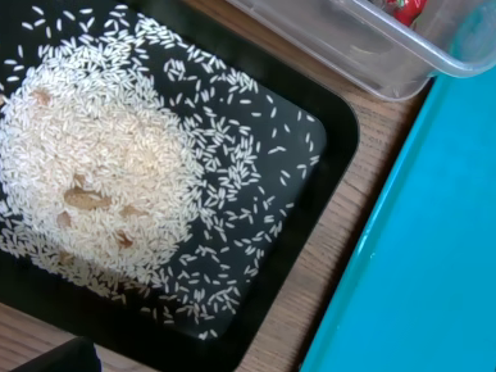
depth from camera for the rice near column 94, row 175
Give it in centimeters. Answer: Its depth is about 25.1 cm.
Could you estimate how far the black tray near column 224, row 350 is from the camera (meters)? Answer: It's 0.268 m away.
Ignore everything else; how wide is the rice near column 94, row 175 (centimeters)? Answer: roughly 12.5 cm
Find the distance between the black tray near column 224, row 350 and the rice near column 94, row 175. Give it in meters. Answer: The distance is about 0.136 m.
